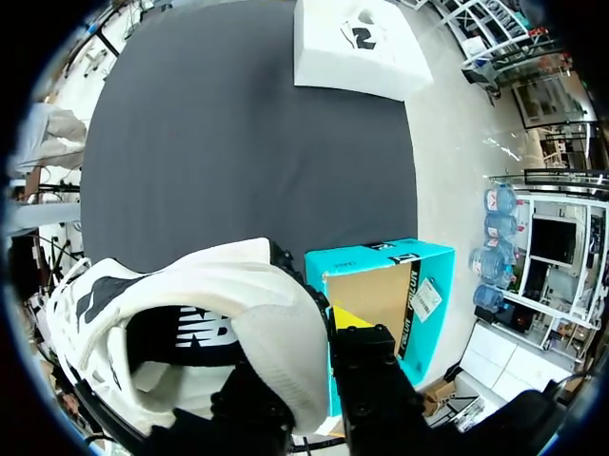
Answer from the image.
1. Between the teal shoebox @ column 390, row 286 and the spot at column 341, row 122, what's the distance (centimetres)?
42.7 cm.
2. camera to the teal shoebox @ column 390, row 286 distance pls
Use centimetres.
48.9 cm.
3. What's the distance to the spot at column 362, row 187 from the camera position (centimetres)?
44.0 cm.
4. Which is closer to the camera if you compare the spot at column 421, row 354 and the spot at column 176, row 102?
The spot at column 176, row 102.
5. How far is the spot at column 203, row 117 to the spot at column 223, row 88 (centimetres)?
8.5 cm.
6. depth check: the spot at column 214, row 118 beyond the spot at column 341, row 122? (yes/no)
No.
